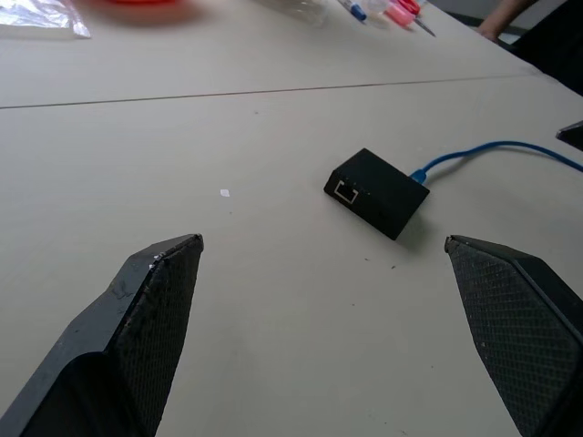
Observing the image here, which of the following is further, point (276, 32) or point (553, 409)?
point (276, 32)

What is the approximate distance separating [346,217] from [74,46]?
0.837 feet

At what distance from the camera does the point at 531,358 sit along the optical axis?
6.6 cm

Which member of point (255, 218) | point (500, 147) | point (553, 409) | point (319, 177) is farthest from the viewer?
point (500, 147)

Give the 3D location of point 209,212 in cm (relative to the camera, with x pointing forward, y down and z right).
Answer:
(20.5, -0.4, -4.6)

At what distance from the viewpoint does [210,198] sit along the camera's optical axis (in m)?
0.21

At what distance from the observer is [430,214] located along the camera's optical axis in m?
0.27

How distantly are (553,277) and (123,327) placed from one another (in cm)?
8.0

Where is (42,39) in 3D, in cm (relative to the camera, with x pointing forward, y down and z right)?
(27.9, -14.1, -19.4)

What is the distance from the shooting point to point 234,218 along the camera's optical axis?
208 mm

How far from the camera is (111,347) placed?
0.06 meters

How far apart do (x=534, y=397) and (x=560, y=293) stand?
0.064 ft

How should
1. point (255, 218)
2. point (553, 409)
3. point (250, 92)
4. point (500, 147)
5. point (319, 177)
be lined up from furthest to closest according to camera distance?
point (500, 147)
point (250, 92)
point (319, 177)
point (255, 218)
point (553, 409)

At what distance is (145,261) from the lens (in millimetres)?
74

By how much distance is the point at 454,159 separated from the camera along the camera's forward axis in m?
0.33

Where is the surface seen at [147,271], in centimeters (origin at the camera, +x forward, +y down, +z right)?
(7.0, 1.0, -2.8)

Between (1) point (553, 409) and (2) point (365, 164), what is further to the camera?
(2) point (365, 164)

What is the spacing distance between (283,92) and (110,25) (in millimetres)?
168

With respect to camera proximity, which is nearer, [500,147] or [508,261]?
[508,261]

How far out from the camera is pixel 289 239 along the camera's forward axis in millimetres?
210

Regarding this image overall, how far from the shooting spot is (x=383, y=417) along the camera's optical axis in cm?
14.5

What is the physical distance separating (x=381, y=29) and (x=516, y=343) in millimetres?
573

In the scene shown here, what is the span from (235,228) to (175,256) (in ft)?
0.40
